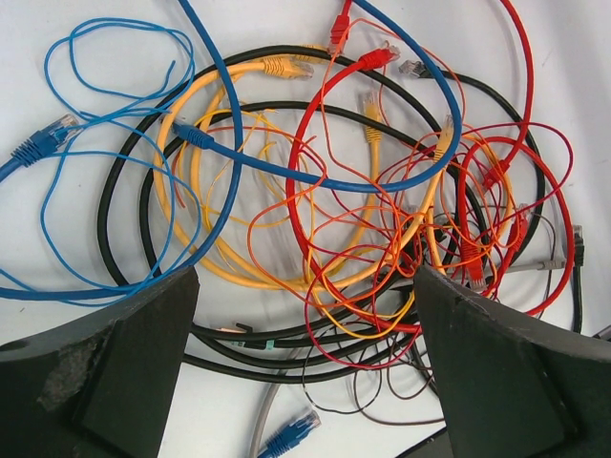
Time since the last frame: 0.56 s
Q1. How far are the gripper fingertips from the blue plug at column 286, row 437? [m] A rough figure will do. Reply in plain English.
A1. The Euclidean distance from the gripper fingertips to the blue plug at column 286, row 437 is 0.19 metres.

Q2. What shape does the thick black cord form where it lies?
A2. Round loops

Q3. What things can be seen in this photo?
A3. Blue, red, yellow, black and grey cables, thin loose wires, plugs, a white surface and two dark gripper fingers.

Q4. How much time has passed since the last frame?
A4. 0.56 s

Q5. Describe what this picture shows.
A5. A gripper's two dark fingers are over a messy tangle of colourful cables and thin wires on a white surface.

